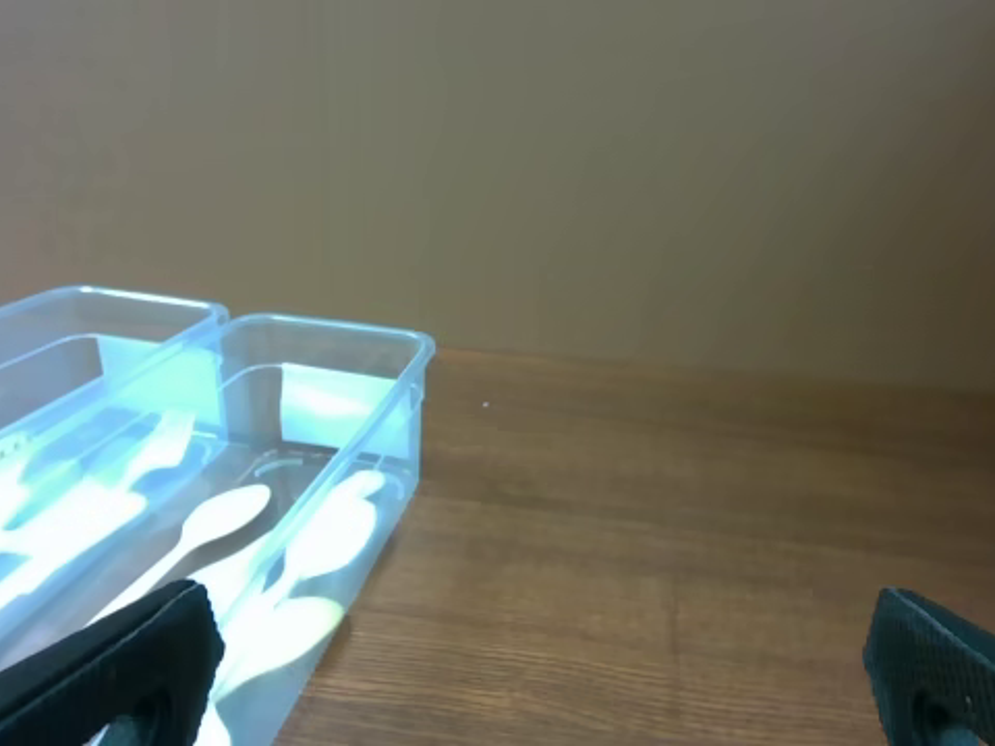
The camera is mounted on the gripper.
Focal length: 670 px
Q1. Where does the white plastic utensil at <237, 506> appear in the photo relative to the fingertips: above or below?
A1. Above.

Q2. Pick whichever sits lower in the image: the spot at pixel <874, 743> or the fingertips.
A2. The spot at pixel <874, 743>.

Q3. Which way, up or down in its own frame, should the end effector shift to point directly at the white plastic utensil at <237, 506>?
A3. Down.

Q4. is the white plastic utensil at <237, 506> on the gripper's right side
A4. No.

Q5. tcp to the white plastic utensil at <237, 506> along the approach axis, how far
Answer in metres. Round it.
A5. Approximately 0.25 metres.

